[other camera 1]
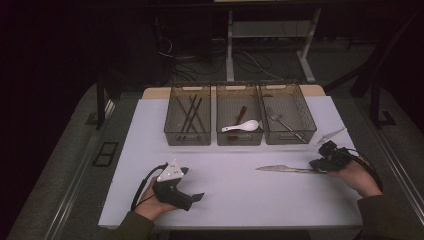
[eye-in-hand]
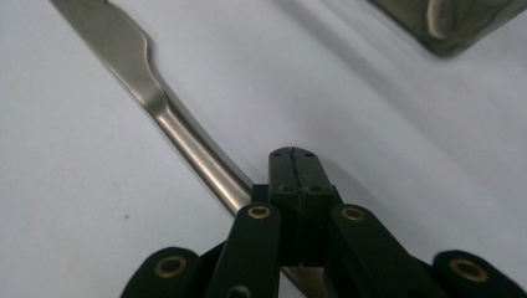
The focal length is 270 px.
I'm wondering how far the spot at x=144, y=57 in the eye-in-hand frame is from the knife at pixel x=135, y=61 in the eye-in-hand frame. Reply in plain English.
About 0.004m apart.

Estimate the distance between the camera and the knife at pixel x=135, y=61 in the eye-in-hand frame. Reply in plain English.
Approximately 0.118m.

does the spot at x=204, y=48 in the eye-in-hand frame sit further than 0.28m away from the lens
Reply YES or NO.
NO

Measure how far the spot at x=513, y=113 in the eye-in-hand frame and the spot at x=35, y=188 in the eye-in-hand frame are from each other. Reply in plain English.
Around 0.202m.

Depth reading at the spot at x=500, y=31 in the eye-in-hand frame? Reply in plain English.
Around 0.120m.

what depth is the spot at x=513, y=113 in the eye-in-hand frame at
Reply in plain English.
Somewhere near 0.114m.

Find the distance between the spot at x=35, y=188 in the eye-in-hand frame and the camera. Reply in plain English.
Depth: 0.110m.

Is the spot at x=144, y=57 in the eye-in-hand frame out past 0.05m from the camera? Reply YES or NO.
YES

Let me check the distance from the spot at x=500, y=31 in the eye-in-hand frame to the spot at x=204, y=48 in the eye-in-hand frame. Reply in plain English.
Around 0.132m, point to point.

